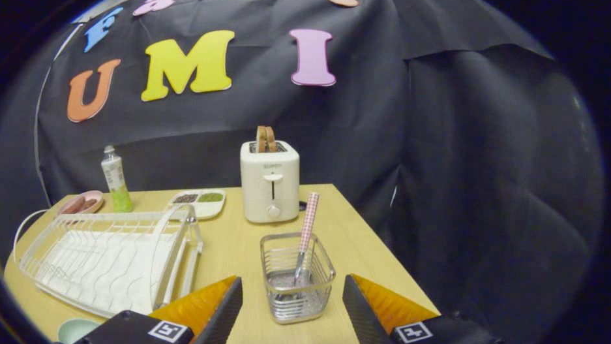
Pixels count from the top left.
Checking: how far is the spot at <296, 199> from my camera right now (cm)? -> 44.8
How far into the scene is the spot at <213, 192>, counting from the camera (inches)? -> 23.7
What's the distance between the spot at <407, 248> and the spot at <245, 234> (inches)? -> 28.8
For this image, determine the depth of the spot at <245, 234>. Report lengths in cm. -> 40.8
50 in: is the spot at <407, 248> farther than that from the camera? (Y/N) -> N
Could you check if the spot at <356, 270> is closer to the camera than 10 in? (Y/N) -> N
